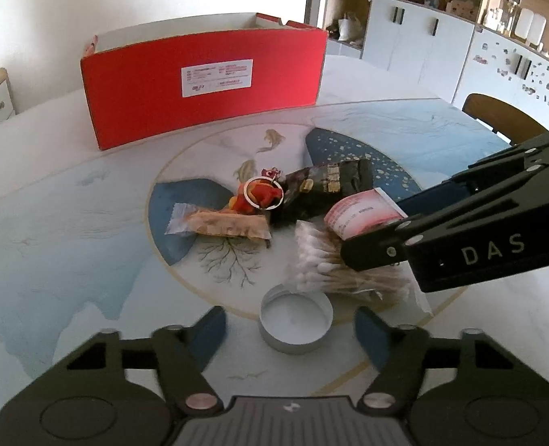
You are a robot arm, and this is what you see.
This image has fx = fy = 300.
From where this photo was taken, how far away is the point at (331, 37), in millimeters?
I'd estimate 2605 millimeters.
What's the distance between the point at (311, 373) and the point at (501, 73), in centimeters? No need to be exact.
About 212 centimeters.
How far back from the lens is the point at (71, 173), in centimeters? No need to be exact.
Looks like 26 centimeters.
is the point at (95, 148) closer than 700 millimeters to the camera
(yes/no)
yes
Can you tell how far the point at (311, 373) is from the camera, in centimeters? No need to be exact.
Roughly 14 centimeters from the viewpoint.
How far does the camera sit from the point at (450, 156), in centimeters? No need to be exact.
Around 33 centimeters.
